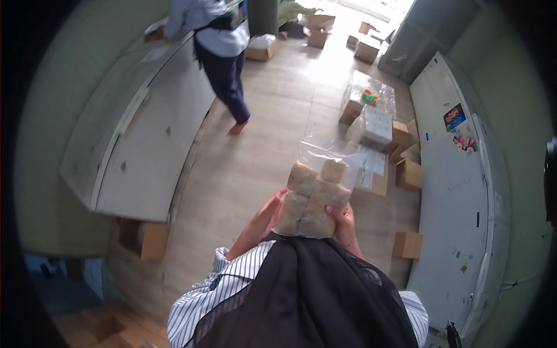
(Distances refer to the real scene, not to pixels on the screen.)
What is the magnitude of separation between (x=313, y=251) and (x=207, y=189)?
1.335 metres

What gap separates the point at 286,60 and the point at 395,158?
5.353 ft

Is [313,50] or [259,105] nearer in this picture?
[259,105]

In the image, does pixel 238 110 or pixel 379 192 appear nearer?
pixel 379 192

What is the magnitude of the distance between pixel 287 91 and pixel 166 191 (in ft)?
4.833

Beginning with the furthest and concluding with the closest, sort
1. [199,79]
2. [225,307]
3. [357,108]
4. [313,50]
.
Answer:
[313,50] > [357,108] > [199,79] > [225,307]

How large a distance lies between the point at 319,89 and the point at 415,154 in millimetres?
1256

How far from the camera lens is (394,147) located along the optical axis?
1301mm

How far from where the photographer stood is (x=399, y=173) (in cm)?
146.5

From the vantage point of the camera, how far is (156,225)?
1244 mm

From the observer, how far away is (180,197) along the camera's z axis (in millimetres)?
1376

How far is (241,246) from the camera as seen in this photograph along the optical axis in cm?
37.2

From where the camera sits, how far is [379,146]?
1211mm

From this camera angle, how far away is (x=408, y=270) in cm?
139.8

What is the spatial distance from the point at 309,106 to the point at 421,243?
1.714 meters

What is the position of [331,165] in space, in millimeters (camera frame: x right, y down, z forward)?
(86, -30, 345)

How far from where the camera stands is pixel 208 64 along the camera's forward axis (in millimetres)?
923

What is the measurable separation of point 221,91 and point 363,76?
1.359 meters

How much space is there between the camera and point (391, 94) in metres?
1.416

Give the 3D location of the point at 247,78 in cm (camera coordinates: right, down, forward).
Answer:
(-46.1, -117.4, 175.3)

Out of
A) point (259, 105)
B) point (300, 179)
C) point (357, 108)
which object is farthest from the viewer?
point (259, 105)

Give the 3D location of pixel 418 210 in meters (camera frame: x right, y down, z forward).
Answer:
(1.294, 0.288, 1.400)

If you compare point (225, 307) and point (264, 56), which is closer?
point (225, 307)
